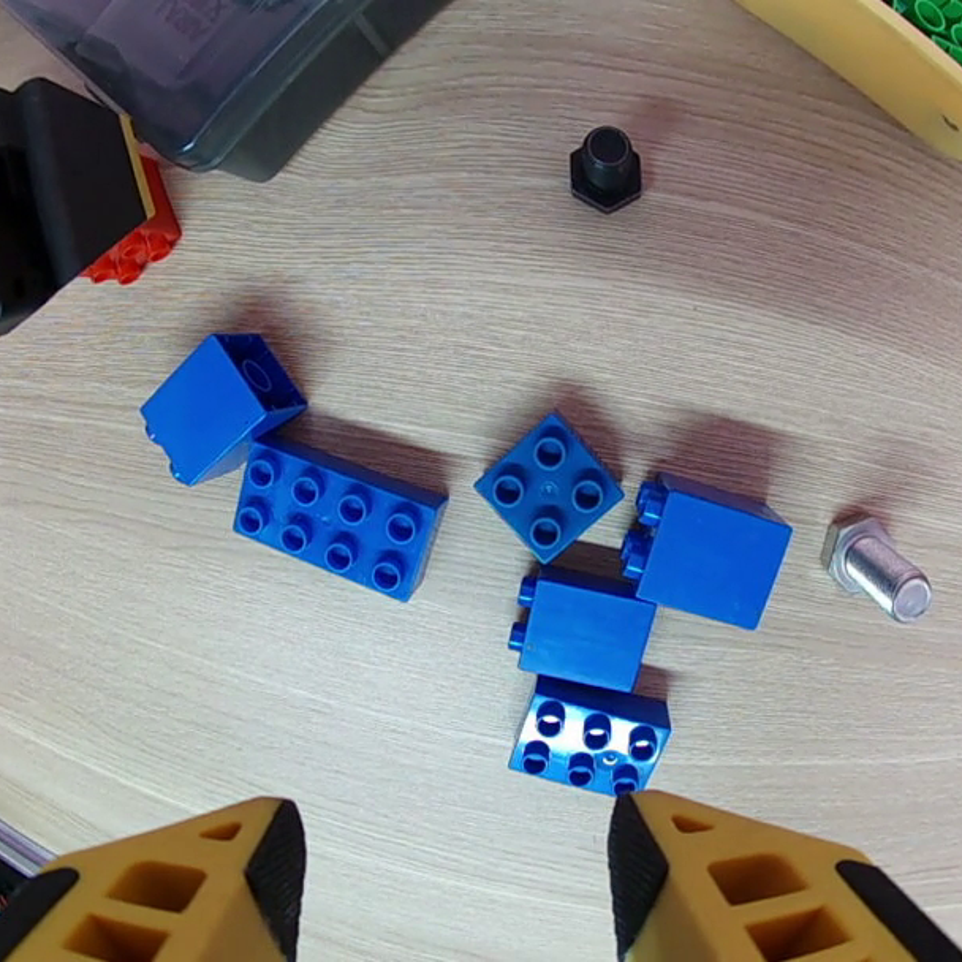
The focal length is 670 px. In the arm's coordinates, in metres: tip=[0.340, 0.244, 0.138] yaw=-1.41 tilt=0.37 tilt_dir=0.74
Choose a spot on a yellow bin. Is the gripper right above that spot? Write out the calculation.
Yellow bin: at (867, 54)
Spot straight below the gripper: (531, 597)
Gap right in the picture: about 0.104 m
Gap up in the picture: about 0.166 m
Picture right, in the arm's axes = (cos(yaw), sin(yaw)) = (cos(-1.41), sin(-1.41)) = (0.160, -0.987)
Picture up, in the arm's axes = (-sin(yaw), cos(yaw)) = (0.987, 0.160)
Move = gap right * picture right + gap up * picture up = 0.104 * (0.160, -0.987) + 0.166 * (0.987, 0.160) = (0.180, -0.076) m
New position = tip + move = (0.340, 0.244) + (0.180, -0.076) = (0.520, 0.168) m
Length of the move = sqrt(0.180^2 + (-0.076)^2) = 0.195 m
Lined up (within 0.02 m)? 0.195 >= 0.02, so no
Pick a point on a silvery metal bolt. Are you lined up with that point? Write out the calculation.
Silvery metal bolt: at (878, 571)
Spot straight below the gripper: (531, 597)
Gap right in the picture: about 0.105 m
Gap up in the picture: about 0.014 m
Picture right, in the arm's axes = (cos(yaw), sin(yaw)) = (cos(-1.41), sin(-1.41)) = (0.160, -0.987)
Picture up, in the arm's axes = (-sin(yaw), cos(yaw)) = (0.987, 0.160)
Move = gap right * picture right + gap up * picture up = 0.105 * (0.160, -0.987) + 0.014 * (0.987, 0.160) = (0.031, -0.101) m
New position = tip + move = (0.340, 0.244) + (0.031, -0.101) = (0.371, 0.143) m
Length of the move = sqrt(0.031^2 + (-0.101)^2) = 0.106 m
Lined up (within 0.02 m)? 0.106 >= 0.02, so no
